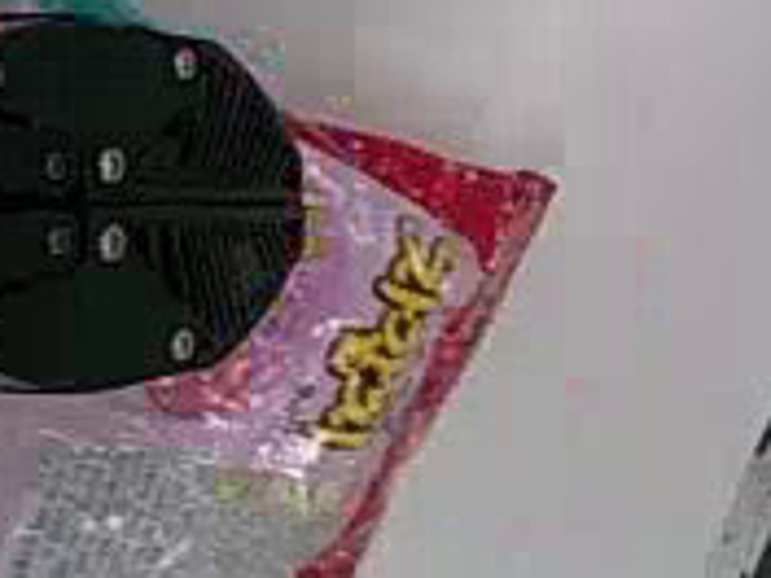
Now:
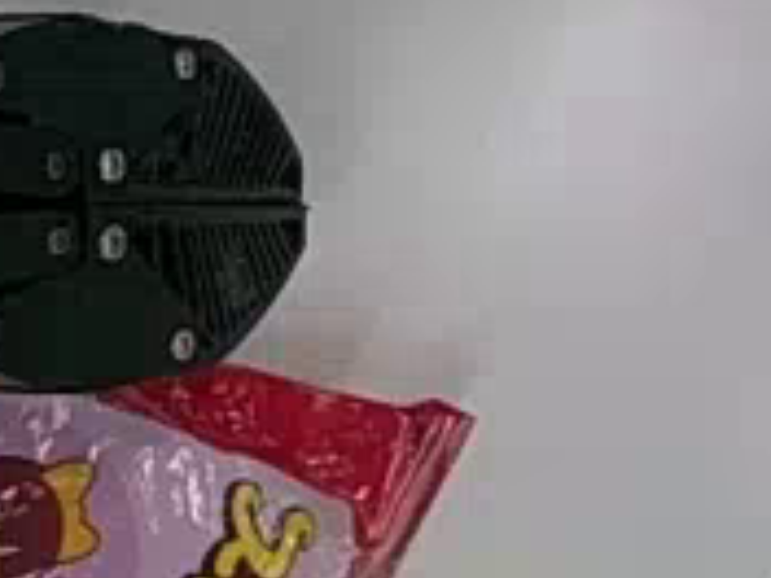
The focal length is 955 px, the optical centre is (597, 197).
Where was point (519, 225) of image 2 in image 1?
[583, 36]
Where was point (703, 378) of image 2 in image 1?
[735, 174]
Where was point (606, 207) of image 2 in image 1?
[653, 23]
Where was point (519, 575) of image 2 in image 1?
[590, 327]
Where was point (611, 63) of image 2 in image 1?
out of view
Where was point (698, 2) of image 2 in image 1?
out of view
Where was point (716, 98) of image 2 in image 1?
out of view
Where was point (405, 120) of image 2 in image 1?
out of view
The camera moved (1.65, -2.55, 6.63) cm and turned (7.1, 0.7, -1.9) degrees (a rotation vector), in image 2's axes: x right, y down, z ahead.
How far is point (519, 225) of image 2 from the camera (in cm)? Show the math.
Same point in image 1: (583, 36)
Lens distortion: small
With the camera's turn undone = (583, 36) rotated by (-7.1, -0.7, 1.9) degrees = (575, 155)
Shift in y = 155 - 225 = -70 px
Pixels from centre = 155 - 197 = -42 px
Depth = (focal length · move down - pixels from centre · move ahead) / shift = (955 · (-2.55) - (-42) · 6.63) / (-70) = (-2435.25 - (-278.46)) / (-70) = -2156.79 / (-70) = 30.8 cm
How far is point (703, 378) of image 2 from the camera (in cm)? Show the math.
Same point in image 1: (735, 174)
Lens distortion: small
With the camera's turn undone = (735, 174) rotated by (-7.1, -0.7, 1.9) degrees = (722, 297)
Shift in y = 297 - 378 = -81 px
Pixels from centre = 297 - 197 = 100 px
Depth = (focal length · move down - pixels from centre · move ahead) / shift = (955 · (-2.55) - 100 · 6.63) / (-81) = (-2435.25 - 663) / (-81) = -3098.25 / (-81) = 38.2 cm
